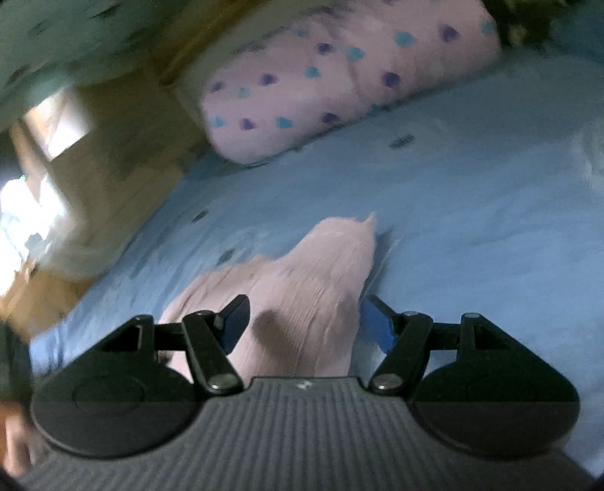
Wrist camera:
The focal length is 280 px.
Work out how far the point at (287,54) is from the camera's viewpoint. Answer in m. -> 0.616 m
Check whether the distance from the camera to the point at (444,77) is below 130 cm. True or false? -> True
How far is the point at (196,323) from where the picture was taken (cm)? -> 8.7 cm
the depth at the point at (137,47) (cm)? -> 102.4 cm
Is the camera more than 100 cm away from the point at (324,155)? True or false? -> False
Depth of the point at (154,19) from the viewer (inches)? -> 34.9 in
